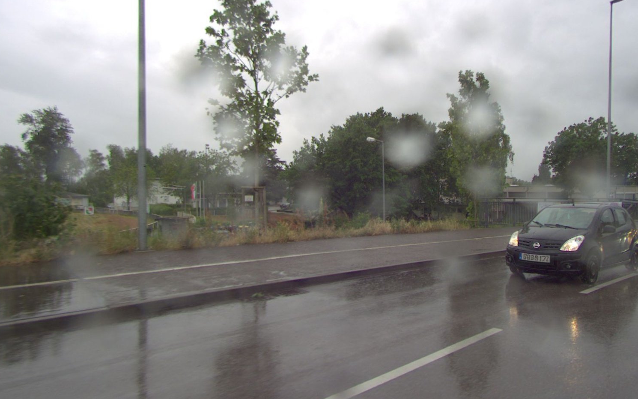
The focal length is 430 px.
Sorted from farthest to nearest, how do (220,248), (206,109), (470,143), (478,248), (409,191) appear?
1. (409,191)
2. (470,143)
3. (206,109)
4. (478,248)
5. (220,248)

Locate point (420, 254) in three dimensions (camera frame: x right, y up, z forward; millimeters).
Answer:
(2520, -1314, 10433)

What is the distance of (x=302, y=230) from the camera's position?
551 inches

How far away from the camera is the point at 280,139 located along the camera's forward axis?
1372 cm

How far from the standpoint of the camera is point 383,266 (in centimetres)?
903

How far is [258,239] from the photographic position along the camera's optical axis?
12.1 m

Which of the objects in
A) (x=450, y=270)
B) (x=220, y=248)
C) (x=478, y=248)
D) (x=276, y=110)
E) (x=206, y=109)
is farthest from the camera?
(x=206, y=109)

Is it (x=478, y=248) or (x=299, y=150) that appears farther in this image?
(x=299, y=150)

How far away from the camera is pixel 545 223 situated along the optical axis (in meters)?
7.89

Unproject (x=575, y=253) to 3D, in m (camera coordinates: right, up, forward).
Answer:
(4.61, -0.94, 7.43)

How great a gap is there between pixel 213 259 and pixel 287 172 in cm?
3954

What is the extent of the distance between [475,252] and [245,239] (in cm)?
616

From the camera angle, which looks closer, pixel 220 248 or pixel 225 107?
pixel 220 248

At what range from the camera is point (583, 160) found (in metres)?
65.1

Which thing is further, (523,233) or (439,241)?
(439,241)

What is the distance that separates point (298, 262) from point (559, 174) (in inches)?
2953

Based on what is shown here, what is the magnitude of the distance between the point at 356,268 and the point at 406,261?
137cm

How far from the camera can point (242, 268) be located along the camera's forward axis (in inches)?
331

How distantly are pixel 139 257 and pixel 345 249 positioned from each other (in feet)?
15.7

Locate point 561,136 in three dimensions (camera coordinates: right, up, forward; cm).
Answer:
(3859, 969, 6582)

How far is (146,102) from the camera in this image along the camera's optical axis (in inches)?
403

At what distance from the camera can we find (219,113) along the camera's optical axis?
12.7 metres

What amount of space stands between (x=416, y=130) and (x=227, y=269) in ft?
147
